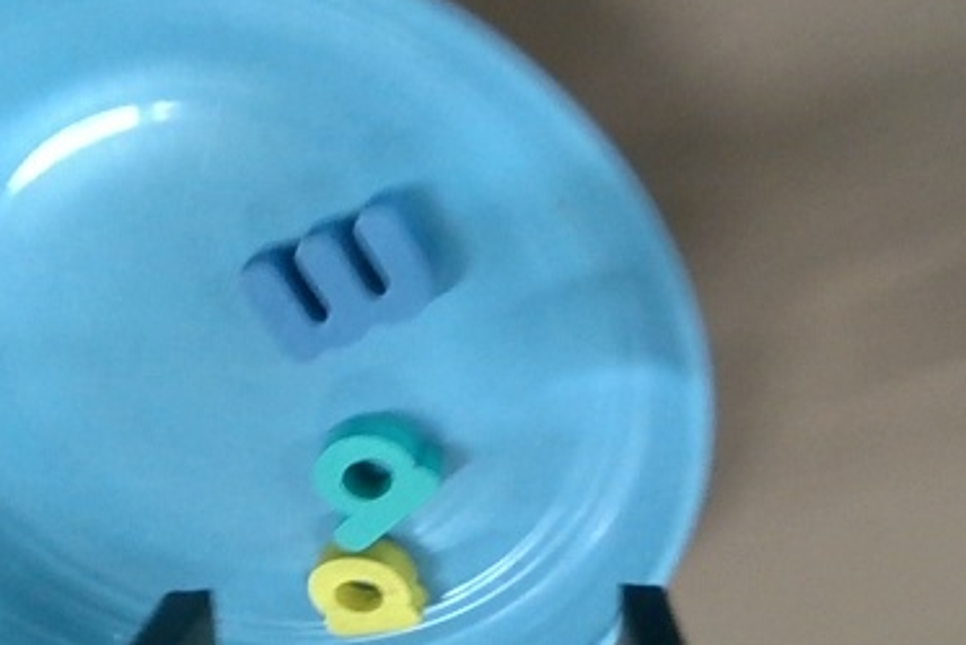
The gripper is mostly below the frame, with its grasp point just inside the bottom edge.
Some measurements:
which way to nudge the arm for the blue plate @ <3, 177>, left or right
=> left
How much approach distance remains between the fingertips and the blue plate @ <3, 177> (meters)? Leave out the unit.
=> 0.042
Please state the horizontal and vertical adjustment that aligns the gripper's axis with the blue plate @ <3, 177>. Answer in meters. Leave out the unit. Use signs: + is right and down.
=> (-0.085, -0.074)
